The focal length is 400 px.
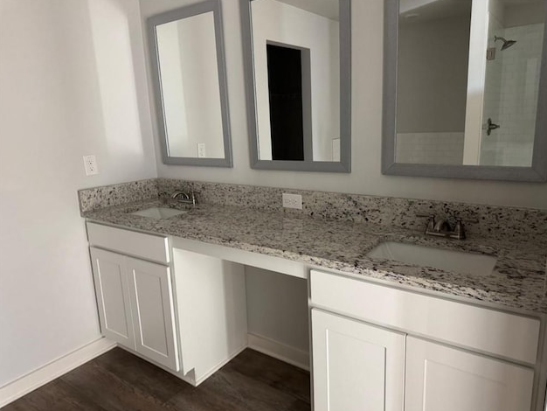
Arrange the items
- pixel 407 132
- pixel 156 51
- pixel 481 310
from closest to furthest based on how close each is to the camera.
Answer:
pixel 481 310
pixel 407 132
pixel 156 51

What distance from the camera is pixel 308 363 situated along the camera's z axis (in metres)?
2.22

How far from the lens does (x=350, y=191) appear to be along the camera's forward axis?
6.16 ft

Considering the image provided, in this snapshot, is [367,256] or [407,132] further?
[407,132]

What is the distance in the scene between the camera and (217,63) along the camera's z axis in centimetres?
220

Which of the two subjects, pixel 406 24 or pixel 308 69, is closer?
pixel 406 24

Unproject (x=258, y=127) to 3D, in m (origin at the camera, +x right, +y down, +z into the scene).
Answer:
(-0.08, -0.42, 2.13)

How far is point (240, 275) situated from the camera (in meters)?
2.35

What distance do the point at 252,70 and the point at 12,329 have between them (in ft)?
6.00

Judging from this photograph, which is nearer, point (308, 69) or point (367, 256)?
point (367, 256)

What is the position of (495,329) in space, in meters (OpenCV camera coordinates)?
(0.61, 0.34, 1.09)

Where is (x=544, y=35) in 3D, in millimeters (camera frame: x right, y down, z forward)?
(910, -570, 1328)

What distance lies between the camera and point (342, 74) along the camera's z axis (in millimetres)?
1764

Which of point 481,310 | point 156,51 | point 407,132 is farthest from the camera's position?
point 156,51

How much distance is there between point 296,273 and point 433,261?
1.73ft

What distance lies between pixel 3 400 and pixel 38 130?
141cm

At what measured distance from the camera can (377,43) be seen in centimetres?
167

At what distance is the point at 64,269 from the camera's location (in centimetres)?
225

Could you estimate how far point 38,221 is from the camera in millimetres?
2119

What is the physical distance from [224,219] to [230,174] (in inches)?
15.1

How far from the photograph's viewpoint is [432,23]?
1.52 meters

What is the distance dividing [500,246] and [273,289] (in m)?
1.23

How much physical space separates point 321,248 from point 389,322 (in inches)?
14.0
